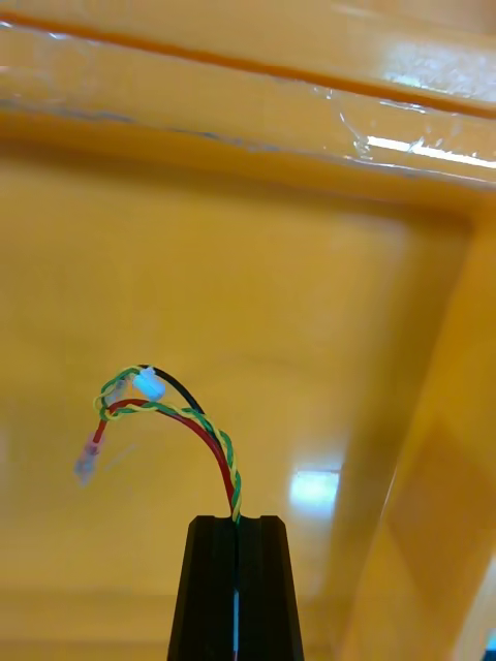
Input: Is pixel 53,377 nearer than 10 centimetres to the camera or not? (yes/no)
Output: No.
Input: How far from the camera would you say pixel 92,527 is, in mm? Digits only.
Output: 212
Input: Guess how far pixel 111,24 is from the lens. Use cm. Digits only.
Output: 8.9
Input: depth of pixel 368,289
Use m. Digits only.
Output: 0.183
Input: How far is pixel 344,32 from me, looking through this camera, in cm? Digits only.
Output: 9.3
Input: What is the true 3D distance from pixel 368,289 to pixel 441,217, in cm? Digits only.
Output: 4.3
